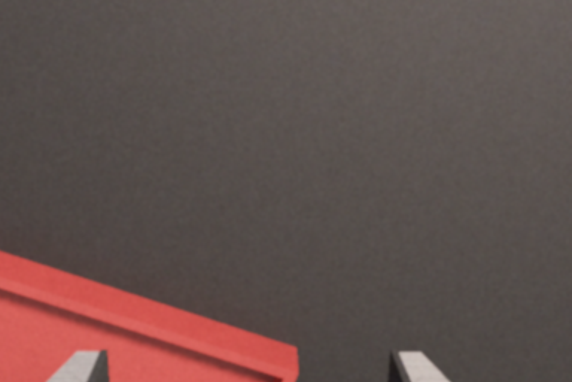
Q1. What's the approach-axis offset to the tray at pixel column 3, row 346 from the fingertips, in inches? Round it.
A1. 5 inches

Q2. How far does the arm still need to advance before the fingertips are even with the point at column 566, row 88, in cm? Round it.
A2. 12 centimeters

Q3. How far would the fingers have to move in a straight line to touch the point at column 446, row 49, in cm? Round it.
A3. 15 centimeters

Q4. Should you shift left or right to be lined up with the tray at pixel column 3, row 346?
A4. left

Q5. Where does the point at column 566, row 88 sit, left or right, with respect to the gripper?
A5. right

